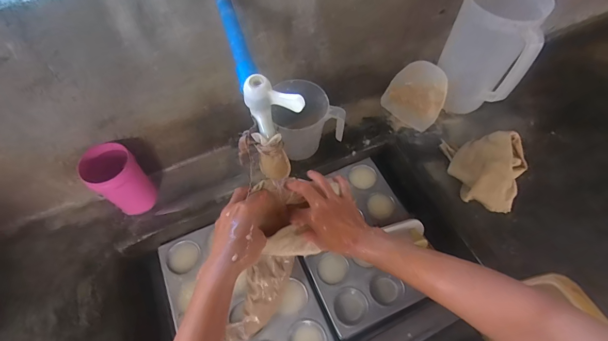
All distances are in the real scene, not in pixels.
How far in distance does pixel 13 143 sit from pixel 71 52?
0.201 metres

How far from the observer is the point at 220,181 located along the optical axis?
70.0 cm

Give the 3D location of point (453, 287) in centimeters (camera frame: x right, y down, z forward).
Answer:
(16.9, 13.2, 35.9)

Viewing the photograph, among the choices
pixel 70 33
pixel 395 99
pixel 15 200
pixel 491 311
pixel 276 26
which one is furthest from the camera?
pixel 395 99

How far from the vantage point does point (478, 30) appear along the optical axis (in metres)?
0.608

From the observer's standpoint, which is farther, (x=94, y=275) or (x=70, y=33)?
(x=94, y=275)

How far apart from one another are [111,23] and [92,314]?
486mm

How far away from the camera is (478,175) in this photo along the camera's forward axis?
0.649 m

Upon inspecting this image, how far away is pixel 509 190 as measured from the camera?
0.625 meters

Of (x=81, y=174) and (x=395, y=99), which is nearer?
(x=81, y=174)

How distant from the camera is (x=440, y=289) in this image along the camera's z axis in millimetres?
369

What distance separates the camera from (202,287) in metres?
0.323

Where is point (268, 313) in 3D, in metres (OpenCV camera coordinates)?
(-0.065, 0.261, 0.580)

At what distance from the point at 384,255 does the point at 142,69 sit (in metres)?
0.458

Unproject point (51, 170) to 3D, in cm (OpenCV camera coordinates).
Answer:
(-46.3, 0.0, 58.7)

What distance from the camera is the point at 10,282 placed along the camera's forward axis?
0.594 m

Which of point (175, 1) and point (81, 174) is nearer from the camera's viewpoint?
point (175, 1)

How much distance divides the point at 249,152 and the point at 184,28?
256mm

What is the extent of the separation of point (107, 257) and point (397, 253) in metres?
0.540

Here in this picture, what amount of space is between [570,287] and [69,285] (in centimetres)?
86.1

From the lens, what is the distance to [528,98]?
2.617ft

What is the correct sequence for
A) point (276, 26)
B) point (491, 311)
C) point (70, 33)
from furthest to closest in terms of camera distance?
point (276, 26) > point (70, 33) > point (491, 311)

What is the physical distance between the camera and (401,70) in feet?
2.501
